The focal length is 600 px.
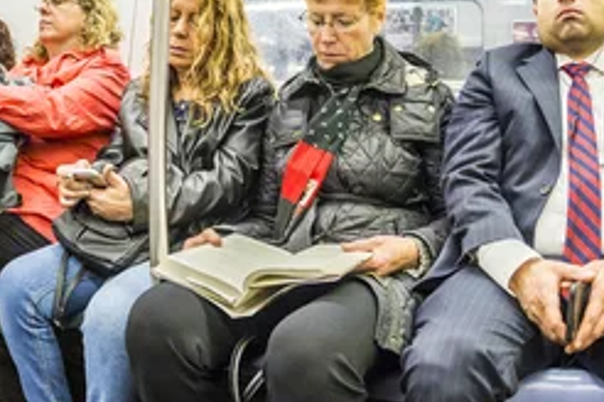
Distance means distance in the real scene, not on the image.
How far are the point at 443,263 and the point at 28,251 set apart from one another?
4.06 feet

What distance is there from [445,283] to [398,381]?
0.24m

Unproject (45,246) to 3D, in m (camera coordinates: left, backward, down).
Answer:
(0.74, -1.93, 0.11)

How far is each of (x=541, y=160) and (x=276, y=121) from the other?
736 millimetres

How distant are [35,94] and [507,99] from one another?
4.54 feet

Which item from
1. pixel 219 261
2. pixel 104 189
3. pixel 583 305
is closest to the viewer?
pixel 583 305

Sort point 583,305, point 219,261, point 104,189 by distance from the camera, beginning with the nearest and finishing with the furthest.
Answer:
1. point 583,305
2. point 219,261
3. point 104,189

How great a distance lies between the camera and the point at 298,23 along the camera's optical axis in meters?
2.43

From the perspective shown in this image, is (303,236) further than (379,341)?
Yes

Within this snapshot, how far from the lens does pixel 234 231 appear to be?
1.75 m

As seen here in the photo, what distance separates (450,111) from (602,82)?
40 cm

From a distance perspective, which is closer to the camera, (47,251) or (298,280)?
(298,280)

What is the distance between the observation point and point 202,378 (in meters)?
1.36

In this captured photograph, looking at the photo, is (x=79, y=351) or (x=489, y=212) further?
(x=79, y=351)

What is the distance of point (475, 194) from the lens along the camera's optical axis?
1.41 meters

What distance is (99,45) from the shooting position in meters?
2.02

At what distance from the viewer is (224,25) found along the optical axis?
1785 millimetres

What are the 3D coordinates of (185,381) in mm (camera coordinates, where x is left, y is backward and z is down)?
(226, -1351, 355)

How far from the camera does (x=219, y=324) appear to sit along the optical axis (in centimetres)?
138

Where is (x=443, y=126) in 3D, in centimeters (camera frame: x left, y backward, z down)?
(-39, -158, -21)

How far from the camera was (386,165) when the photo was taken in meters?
1.56

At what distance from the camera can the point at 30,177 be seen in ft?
6.48

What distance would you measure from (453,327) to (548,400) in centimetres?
23
